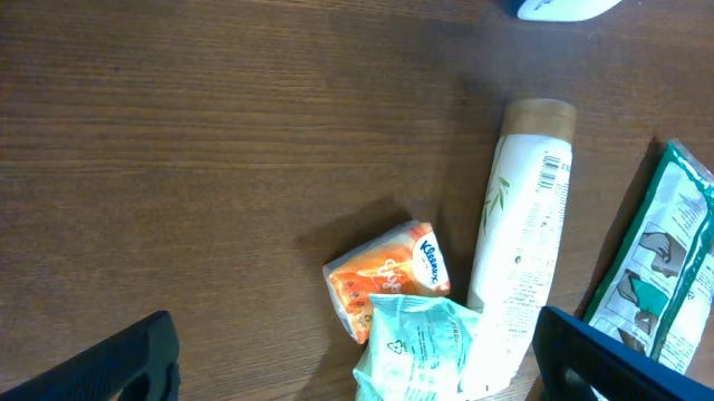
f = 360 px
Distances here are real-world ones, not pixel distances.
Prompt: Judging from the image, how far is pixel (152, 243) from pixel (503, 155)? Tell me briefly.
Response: It comes to 23.3 cm.

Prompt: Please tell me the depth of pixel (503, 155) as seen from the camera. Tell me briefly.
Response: Estimated at 25.4 cm.

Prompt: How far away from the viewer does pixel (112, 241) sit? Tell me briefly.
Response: That's 20.3 cm.

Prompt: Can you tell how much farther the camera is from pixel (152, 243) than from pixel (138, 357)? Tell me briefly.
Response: Looks like 13.1 cm.

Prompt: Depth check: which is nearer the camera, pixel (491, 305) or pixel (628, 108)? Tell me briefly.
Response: It's pixel (491, 305).

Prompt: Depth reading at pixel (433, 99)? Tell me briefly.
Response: About 26.7 cm.

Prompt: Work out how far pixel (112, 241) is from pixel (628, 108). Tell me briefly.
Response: Best guess: 42.4 cm.

